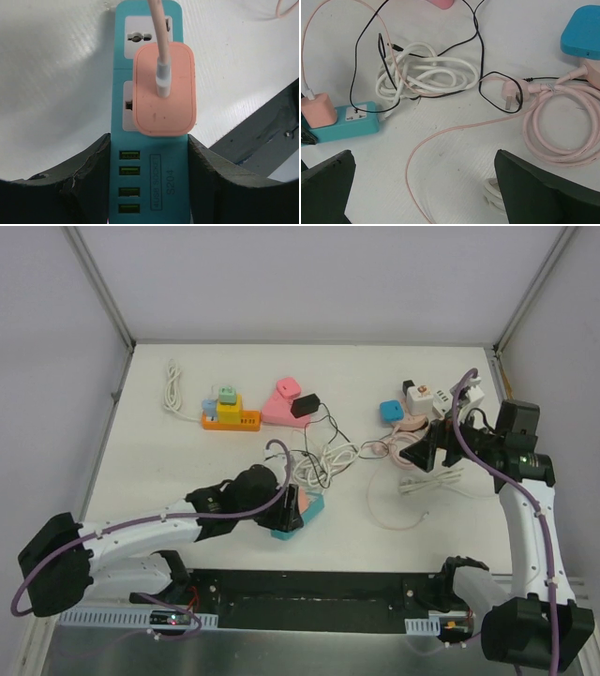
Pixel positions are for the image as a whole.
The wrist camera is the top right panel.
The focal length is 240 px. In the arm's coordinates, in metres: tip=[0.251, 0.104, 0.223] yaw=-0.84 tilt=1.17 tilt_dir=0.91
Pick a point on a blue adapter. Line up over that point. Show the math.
Blue adapter: pixel (595, 24)
Spot straight below the gripper: (486, 174)
Error right in the image ≈ 0.143 m
Error up in the image ≈ 0.162 m
Image right, in the arm's axes = (cos(yaw), sin(yaw)) = (cos(-0.84), sin(-0.84)) = (0.667, -0.745)
Image up, in the arm's axes = (-sin(yaw), cos(yaw)) = (0.745, 0.667)
Move = error right × image right + error up × image up = 0.143 × (0.667, -0.745) + 0.162 × (0.745, 0.667) = (0.216, 0.002) m
Goal = tip + move = (0.251, 0.104) + (0.216, 0.002) = (0.467, 0.106) m
Length of the move = √(0.216² + 0.002²) = 0.216 m
Lined up already (within 0.02 m)? 0.216 ≥ 0.02, so no
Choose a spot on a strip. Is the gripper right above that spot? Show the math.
Strip: pixel (357, 121)
Spot straight below the gripper: (486, 174)
Error right in the image ≈ -0.179 m
Error up in the image ≈ 0.081 m
Image right, in the arm's axes = (cos(yaw), sin(yaw)) = (cos(-0.84), sin(-0.84)) = (0.667, -0.745)
Image up, in the arm's axes = (-sin(yaw), cos(yaw)) = (0.745, 0.667)
Move = error right × image right + error up × image up = -0.179 × (0.667, -0.745) + 0.081 × (0.745, 0.667) = (-0.059, 0.187) m
Goal = tip + move = (0.251, 0.104) + (-0.059, 0.187) = (0.192, 0.291) m
Length of the move = √((-0.059)² + 0.187²) = 0.196 m
Lined up (within 0.02 m)? 0.196 ≥ 0.02, so no
